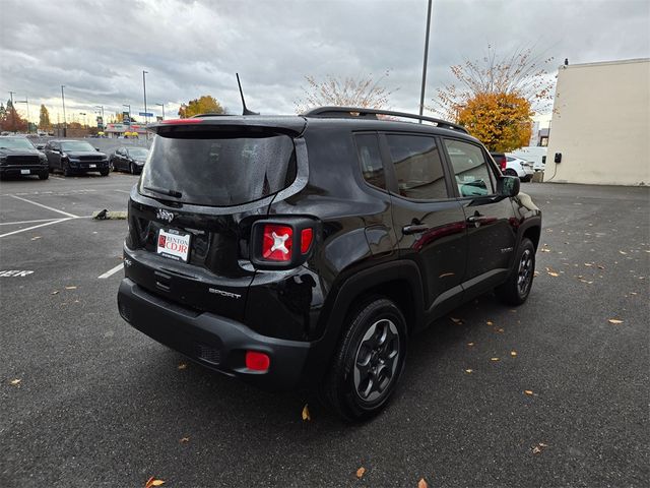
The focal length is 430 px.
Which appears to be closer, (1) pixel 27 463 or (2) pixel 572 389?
(1) pixel 27 463

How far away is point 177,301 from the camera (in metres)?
2.51

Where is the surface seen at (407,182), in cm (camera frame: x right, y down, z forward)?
(55, -41, 289)

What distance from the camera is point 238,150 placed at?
2355 mm

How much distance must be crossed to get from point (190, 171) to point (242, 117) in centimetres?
43

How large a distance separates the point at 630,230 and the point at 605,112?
1700 cm

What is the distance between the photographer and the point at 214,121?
2.42 meters

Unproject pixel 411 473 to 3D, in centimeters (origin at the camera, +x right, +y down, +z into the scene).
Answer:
(45, 119, 226)

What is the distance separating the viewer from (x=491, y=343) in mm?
3795

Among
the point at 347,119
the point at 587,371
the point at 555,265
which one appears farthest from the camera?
the point at 555,265

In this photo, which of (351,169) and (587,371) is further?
(587,371)

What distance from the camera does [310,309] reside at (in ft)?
7.26

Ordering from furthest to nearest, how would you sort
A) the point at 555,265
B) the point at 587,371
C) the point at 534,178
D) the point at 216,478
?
the point at 534,178 > the point at 555,265 > the point at 587,371 > the point at 216,478

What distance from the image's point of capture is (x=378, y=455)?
239cm

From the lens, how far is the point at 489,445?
2.47 meters

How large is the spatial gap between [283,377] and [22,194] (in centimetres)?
1417

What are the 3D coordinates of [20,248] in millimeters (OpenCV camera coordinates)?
(-4592, 69, 6539)

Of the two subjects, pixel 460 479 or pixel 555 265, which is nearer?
pixel 460 479

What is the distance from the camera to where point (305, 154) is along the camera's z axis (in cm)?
231

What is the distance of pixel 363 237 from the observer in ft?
8.00

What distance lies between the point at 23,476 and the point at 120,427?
0.50 m

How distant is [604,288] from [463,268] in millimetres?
3110

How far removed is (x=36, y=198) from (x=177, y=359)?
11527 millimetres
